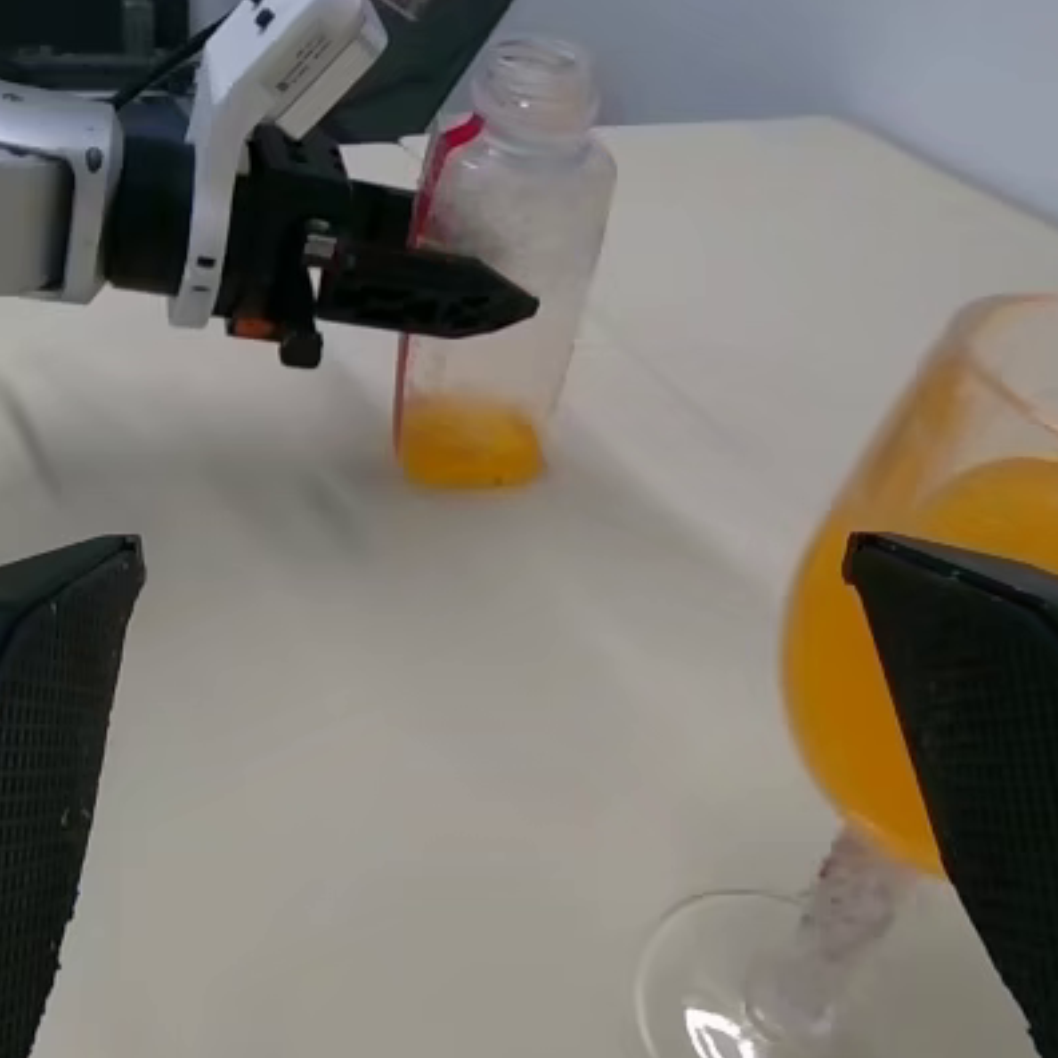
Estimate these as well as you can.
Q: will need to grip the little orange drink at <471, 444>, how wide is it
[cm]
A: 3 centimeters
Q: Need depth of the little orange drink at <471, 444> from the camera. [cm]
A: 40 centimeters
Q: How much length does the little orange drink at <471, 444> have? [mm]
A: 57 millimeters
